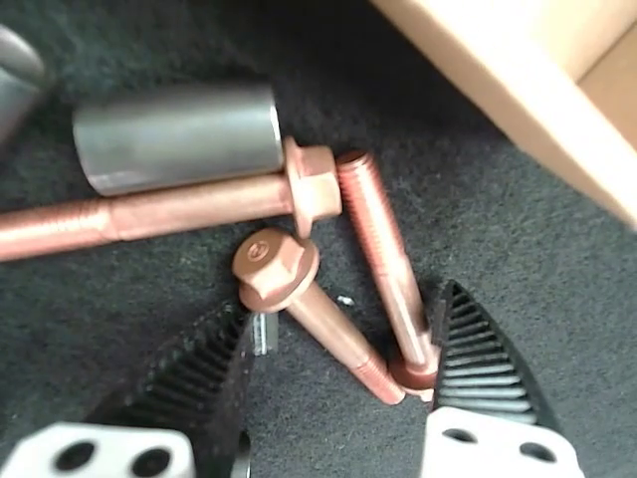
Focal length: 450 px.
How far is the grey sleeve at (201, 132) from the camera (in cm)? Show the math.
Physical span: about 3.9 cm
Edges: (77, 150), (278, 121)
Span in pixels = sqrt((278 - 77)^2 + (150 - 121)^2) = 203 px
Depth = focal length * physical span / span in pixels = 450 * 3.9 / 203 = 8.6 cm
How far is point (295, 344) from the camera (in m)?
0.141
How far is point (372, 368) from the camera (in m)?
0.137
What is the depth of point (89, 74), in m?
0.099
